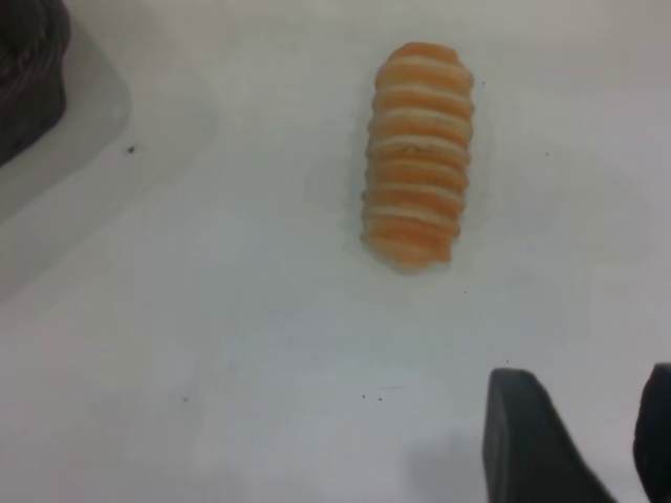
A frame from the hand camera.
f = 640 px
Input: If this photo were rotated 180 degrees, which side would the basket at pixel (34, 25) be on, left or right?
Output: right
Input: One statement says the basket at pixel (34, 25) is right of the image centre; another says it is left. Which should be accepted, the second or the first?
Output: the second
